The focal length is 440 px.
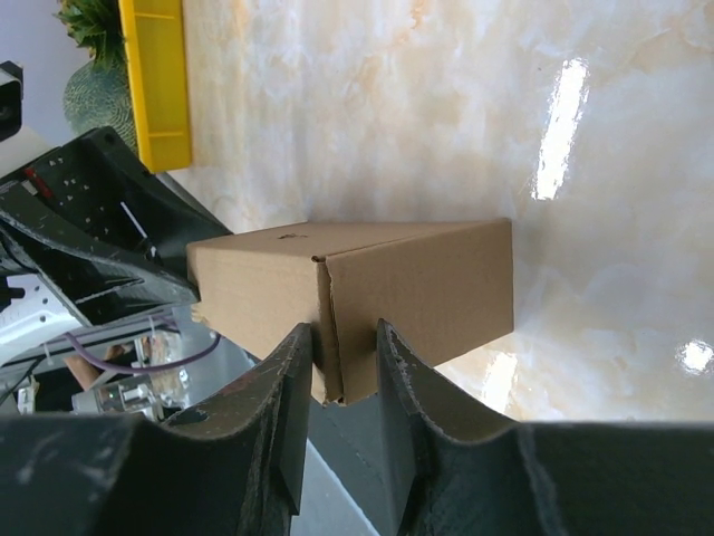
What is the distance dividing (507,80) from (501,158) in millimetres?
30

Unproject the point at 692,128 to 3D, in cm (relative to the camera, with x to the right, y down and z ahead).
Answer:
(9.8, -4.2, 12.6)

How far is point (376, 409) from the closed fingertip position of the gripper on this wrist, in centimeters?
17.3

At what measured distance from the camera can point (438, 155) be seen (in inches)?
8.28

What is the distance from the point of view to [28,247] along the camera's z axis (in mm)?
250

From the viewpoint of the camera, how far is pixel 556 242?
0.555 feet

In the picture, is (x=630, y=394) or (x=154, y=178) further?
(x=154, y=178)

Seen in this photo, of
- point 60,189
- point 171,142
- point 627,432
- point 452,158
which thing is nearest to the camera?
point 627,432

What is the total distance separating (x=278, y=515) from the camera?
76 mm

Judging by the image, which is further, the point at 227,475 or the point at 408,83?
the point at 408,83

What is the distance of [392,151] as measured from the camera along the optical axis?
9.34 inches

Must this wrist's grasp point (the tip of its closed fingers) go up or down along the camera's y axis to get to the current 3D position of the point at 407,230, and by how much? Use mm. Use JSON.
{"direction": "up", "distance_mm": 37}

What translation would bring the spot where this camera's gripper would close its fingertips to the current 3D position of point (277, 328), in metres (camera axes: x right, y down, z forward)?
(-0.028, 0.002, 0.024)

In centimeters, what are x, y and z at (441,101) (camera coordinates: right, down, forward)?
(3.9, -7.9, 20.2)

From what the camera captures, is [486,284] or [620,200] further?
[486,284]

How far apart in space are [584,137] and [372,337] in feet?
0.33

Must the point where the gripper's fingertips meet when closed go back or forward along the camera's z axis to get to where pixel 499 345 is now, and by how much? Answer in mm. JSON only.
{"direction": "forward", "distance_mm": 55}

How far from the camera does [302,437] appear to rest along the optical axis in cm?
11.3

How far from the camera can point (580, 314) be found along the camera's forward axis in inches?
6.58

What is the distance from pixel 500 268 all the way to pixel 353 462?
226 millimetres

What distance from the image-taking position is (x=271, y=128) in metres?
0.35

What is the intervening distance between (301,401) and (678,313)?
0.402 feet

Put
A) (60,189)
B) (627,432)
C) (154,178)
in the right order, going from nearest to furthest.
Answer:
(627,432) < (60,189) < (154,178)

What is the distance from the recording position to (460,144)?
0.649ft

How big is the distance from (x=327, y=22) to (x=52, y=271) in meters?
0.22

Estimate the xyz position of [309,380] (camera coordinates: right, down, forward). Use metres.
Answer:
(-0.013, 0.031, 0.124)

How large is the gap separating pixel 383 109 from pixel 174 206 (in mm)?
162
